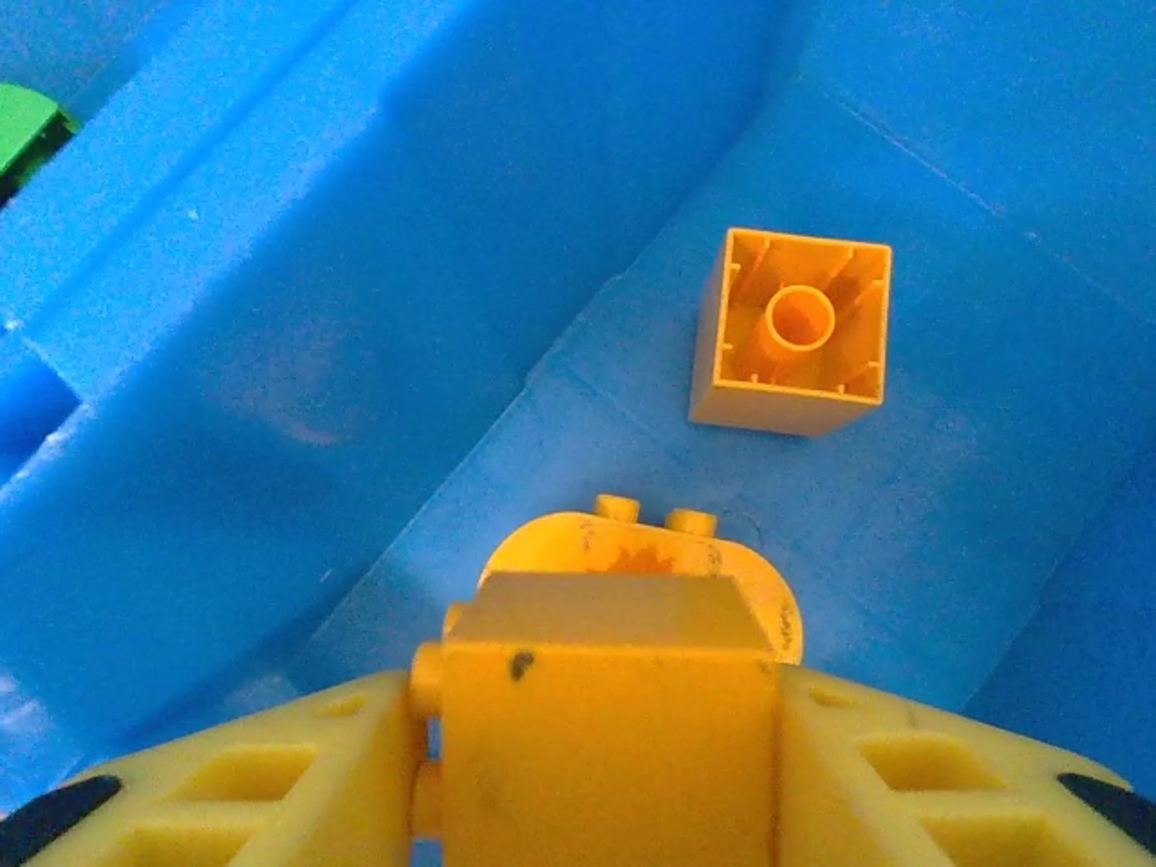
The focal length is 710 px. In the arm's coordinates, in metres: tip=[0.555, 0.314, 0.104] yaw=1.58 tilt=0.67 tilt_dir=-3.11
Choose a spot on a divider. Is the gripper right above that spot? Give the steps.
Divider: at (307, 326)
Spot straight below the gripper: (588, 701)
Offset right in the picture ≈ -0.034 m
Offset up in the picture ≈ 0.046 m
Picture right, in the arm's axes = (cos(yaw), sin(yaw)) = (cos(1.58), sin(1.58)) = (-0.009, 1.000)
Picture up, in the arm's axes = (-sin(yaw), cos(yaw)) = (-1.000, -0.009)
Move = offset right × picture right + offset up × picture up = -0.034 × (-0.009, 1.000) + 0.046 × (-1.000, -0.009) = (-0.046, -0.034) m
Target = tip + move = (0.555, 0.314) + (-0.046, -0.034) = (0.509, 0.280) m
Distance to move = √((-0.046)² + (-0.034)²) = 0.057 m
Lined up (within 0.02 m)? 0.057 ≥ 0.02, so no
